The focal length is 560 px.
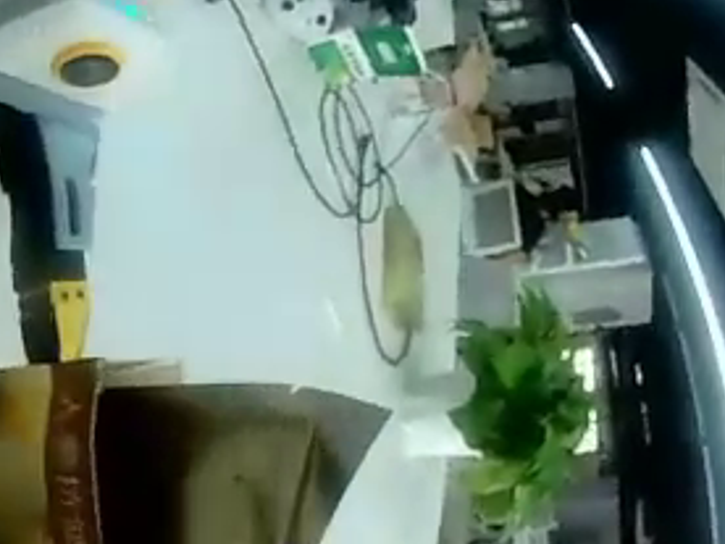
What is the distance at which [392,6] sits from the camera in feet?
2.80

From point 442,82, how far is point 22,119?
1200mm

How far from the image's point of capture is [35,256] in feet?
0.67

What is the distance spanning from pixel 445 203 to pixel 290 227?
0.96m

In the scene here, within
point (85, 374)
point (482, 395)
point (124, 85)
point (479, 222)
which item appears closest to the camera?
point (85, 374)

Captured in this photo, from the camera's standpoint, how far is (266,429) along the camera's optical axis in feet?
0.38

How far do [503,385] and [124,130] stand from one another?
0.60 m

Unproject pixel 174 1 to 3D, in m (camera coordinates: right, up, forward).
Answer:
(-0.162, 0.251, 0.444)

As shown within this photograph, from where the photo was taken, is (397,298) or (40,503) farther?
(397,298)

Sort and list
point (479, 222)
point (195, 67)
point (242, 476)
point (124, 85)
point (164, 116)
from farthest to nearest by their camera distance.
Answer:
point (479, 222) → point (195, 67) → point (164, 116) → point (124, 85) → point (242, 476)

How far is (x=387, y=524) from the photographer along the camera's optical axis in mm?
772

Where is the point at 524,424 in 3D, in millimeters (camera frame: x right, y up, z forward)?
(236, -213, 756)

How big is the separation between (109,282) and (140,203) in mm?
70

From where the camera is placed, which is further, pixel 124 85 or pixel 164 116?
pixel 164 116

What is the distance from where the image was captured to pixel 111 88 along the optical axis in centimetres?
18.8

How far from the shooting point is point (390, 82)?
113.4 centimetres

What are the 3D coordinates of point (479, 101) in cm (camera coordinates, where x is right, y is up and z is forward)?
(32.7, 47.3, 146.9)

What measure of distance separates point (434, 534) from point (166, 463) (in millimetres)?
1050

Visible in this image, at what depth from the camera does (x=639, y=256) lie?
4.92 m

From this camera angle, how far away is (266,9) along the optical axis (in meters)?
0.61

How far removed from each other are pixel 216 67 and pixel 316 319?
29.8 cm

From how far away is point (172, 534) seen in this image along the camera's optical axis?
11.3cm

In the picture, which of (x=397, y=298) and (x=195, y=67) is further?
(x=397, y=298)
